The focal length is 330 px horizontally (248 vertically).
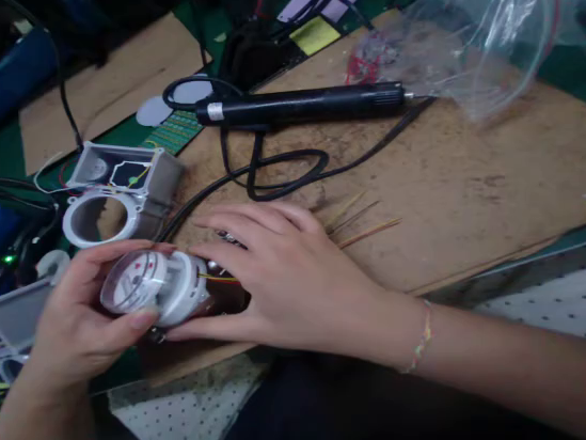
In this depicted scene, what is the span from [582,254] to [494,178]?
17.0 centimetres

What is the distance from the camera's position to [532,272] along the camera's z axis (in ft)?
1.20

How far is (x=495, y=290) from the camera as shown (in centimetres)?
38.5

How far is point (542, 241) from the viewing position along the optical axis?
24.1 centimetres

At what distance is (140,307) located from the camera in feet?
0.71

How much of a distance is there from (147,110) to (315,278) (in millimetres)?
411

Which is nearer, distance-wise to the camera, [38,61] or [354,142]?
[354,142]

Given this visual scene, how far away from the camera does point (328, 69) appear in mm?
346

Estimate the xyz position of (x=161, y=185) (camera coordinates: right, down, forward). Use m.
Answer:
(-0.140, -0.049, 0.335)

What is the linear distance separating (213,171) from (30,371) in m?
0.27

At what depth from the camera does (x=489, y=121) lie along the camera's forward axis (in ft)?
0.86

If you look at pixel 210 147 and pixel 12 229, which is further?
pixel 12 229

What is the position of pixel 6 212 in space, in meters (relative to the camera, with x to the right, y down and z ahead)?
(-0.422, -0.014, 0.446)

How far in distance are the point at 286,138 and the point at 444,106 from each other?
143 millimetres

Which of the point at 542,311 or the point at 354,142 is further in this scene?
the point at 542,311

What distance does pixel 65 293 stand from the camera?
0.23 m

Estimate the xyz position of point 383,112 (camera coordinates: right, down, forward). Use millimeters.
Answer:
(79, -129, 300)

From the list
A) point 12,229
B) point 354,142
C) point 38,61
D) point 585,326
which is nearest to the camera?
point 354,142

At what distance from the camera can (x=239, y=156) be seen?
348mm

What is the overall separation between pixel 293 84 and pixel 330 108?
9.8 cm

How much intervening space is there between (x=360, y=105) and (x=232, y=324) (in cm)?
25.1

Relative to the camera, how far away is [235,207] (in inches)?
9.75

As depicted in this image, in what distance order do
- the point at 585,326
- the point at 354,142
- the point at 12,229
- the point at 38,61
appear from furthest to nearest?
the point at 38,61
the point at 12,229
the point at 585,326
the point at 354,142
